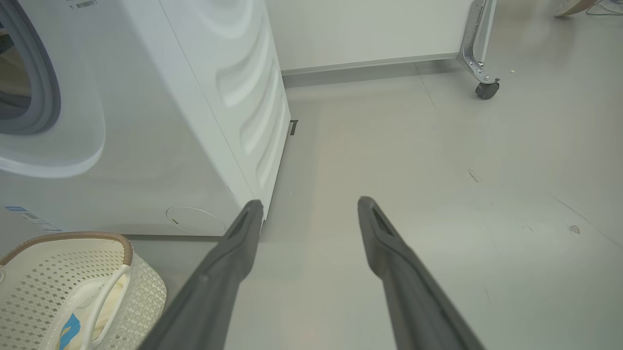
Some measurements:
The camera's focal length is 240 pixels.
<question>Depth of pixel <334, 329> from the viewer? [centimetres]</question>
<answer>37.8</answer>
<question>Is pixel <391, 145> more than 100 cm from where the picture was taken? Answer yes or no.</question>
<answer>No</answer>
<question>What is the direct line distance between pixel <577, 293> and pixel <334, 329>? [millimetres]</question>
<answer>383</answer>
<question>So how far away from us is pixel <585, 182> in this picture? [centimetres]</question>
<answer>47.9</answer>
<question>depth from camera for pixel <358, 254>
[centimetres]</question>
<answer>45.3</answer>
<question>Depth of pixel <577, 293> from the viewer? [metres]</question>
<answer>0.356</answer>
